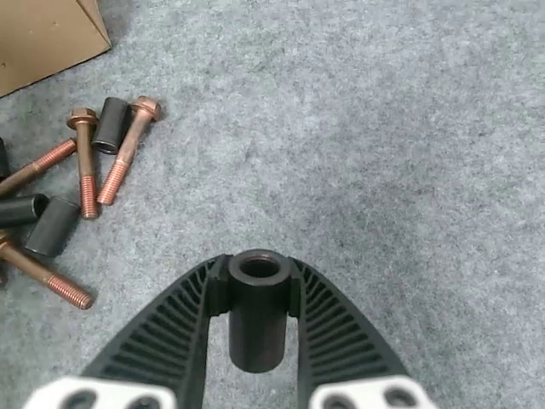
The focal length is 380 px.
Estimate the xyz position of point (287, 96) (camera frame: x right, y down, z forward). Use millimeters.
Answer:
(5, -74, 263)

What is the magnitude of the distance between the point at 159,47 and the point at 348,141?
0.520 feet

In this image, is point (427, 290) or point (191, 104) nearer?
point (427, 290)

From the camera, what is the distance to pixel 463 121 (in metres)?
0.25

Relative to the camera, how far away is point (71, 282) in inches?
8.98

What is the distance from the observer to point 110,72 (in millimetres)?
283

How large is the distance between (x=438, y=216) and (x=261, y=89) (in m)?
0.14

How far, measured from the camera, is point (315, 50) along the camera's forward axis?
0.897 ft

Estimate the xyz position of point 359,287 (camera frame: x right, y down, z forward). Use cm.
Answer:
(4.5, 4.7, 22.0)

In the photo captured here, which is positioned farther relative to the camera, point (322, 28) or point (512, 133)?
point (322, 28)

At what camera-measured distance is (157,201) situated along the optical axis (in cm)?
24.7

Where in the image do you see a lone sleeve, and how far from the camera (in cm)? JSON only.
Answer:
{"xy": [257, 319], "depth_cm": 12.1}

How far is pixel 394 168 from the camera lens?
9.49 inches

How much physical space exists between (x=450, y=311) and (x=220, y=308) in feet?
0.48

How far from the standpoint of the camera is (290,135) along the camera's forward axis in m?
0.25

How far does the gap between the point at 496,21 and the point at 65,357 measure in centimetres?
35.2

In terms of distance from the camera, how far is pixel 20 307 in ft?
0.76

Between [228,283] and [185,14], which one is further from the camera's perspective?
[185,14]
